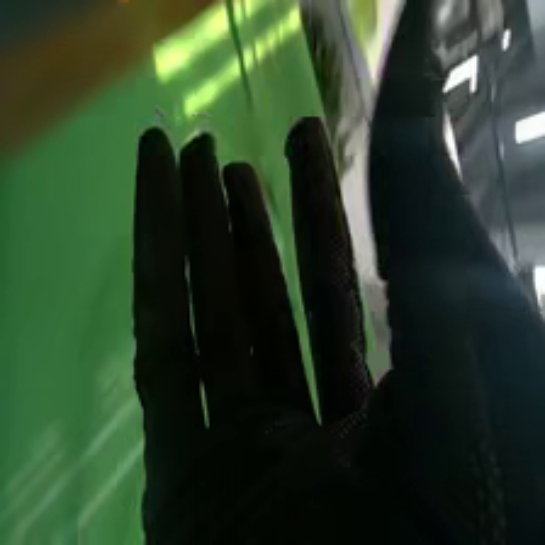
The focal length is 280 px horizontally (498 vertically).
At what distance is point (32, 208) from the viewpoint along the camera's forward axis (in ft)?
1.09

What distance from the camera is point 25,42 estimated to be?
0.23 m

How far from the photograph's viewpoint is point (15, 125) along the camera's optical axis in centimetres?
27.7

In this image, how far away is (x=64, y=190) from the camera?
0.35 m

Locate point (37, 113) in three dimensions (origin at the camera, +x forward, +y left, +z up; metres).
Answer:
(0.287, 0.250, 0.093)

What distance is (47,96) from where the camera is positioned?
28.1cm

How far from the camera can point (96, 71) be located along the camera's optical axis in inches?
12.08

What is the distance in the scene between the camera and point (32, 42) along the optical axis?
23.5 centimetres

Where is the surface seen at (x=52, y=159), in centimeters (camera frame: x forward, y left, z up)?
(34.0, 27.8, 7.8)

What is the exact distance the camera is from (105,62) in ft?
1.01

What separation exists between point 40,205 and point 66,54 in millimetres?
134

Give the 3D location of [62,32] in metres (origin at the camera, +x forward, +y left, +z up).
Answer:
(0.248, 0.194, 0.122)

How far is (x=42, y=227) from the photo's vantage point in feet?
1.11
